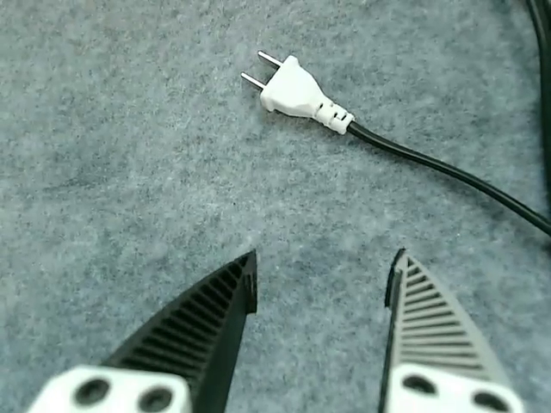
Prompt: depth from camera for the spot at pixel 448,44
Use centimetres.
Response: 16.6

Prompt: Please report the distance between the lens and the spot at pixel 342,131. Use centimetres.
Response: 16.2

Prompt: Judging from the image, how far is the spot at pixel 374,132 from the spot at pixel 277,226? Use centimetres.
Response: 5.7

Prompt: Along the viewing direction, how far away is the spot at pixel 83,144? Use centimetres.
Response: 19.2

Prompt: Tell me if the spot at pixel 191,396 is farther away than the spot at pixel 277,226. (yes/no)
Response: no

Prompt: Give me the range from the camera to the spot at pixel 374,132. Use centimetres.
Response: 16.3

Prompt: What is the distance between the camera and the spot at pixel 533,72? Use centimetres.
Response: 15.6

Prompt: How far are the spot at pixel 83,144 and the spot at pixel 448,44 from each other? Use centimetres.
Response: 17.4

